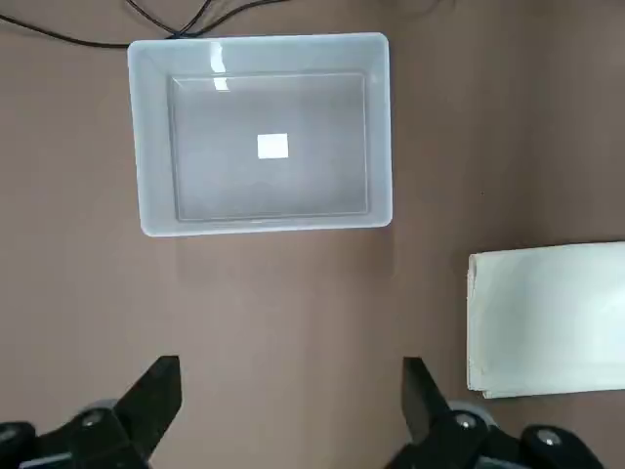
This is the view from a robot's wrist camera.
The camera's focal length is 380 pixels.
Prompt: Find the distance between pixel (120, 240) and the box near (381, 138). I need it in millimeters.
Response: 418 mm

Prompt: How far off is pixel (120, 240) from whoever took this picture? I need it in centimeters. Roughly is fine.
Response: 58 cm

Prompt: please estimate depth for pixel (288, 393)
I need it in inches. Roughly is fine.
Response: 24 in

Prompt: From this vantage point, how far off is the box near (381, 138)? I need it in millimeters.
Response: 498 mm

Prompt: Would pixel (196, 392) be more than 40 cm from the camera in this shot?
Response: yes

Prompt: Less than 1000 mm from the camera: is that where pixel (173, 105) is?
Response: yes

